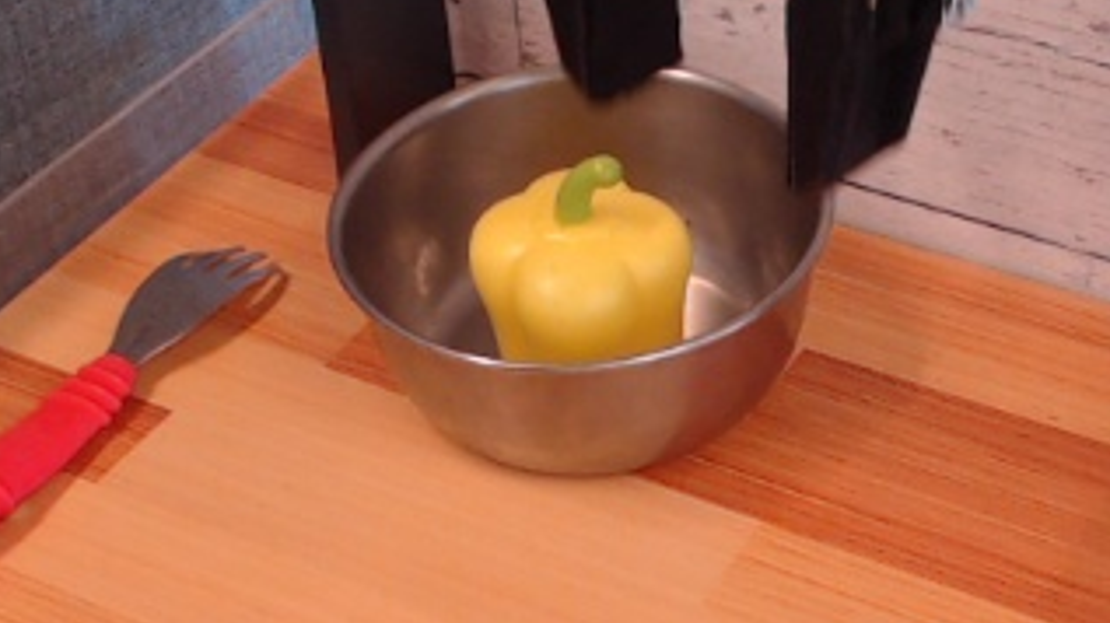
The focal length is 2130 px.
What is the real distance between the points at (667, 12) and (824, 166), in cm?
6.4
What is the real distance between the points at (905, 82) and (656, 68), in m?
0.063
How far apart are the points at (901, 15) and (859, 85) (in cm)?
1.4
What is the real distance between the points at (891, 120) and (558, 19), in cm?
7.0
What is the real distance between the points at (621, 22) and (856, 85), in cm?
6.7
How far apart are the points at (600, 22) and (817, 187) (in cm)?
5.9
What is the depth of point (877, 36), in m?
0.372
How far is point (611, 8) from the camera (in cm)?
41.6
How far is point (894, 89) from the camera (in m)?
0.398
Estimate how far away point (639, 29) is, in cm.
42.5
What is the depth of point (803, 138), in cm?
38.8
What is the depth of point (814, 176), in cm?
39.2
